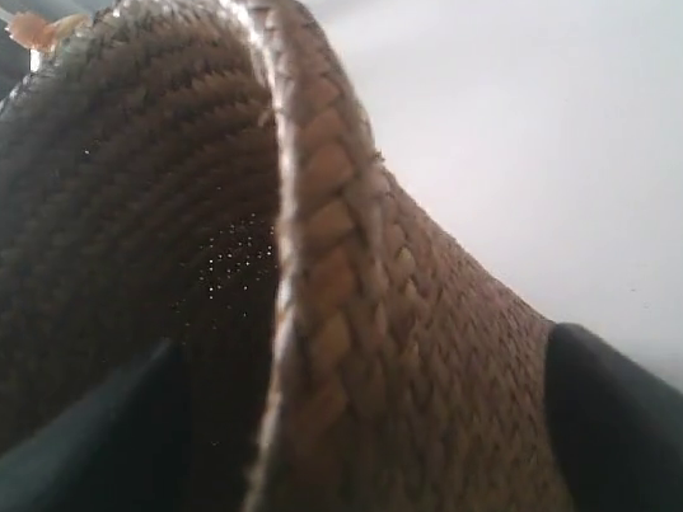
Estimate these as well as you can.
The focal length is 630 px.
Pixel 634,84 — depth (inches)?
approximately 13.3 in
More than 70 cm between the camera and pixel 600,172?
no
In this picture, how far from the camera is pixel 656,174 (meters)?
approximately 0.302 m
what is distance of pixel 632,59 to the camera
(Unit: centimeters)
approximately 34.8 cm
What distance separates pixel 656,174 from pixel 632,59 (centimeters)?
approximately 8.6 cm
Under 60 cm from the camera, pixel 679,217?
yes
